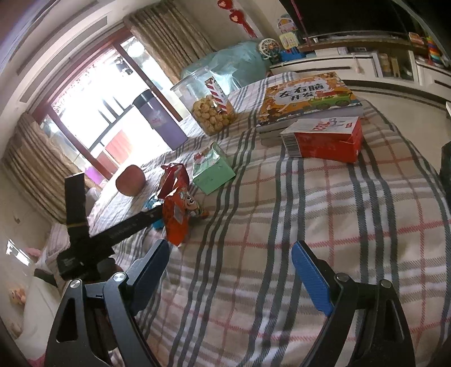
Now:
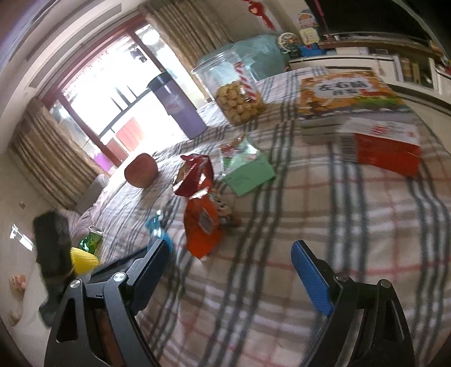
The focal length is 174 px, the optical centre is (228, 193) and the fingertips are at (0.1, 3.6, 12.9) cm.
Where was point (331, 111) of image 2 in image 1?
[285, 115]
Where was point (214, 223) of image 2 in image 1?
[185, 215]
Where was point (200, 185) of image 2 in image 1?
[173, 187]
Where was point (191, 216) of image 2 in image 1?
[167, 211]
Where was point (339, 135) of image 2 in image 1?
[283, 136]
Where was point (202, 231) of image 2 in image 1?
[177, 222]
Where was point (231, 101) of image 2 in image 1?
[205, 114]
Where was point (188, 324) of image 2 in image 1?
[168, 300]
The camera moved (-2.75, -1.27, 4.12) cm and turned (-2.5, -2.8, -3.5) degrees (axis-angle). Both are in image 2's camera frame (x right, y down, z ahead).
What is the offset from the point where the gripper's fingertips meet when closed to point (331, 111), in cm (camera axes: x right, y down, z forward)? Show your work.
In image 1: (285, 115)
Lens distortion: too large to triangulate
Depth by eye: about 16.0 cm
Right of the camera: about 12.0 cm
Down from the camera: about -9.6 cm
Offset = (right, down, depth) - fingertips = (12.0, -9.6, 16.0) - (0.1, 3.6, 12.9) = (11.9, -13.2, 3.1) cm
Would the fingertips close on that exact spot? no
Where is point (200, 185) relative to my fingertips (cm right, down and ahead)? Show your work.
In image 1: (173, 187)
Lens distortion: too large to triangulate
Depth by eye: about 15.8 cm
Right of the camera = (x - centre x) * depth / focal length = (200 - 228) * 15.8 / 174 = -2.5 cm
Down from the camera = (y - centre y) * depth / focal length = (185 - 193) * 15.8 / 174 = -0.7 cm
Offset = (right, down, depth) - fingertips = (-2.5, -0.7, 15.8) - (0.1, 3.6, 12.9) = (-2.6, -4.3, 2.9) cm
Would the fingertips close on that exact spot? no
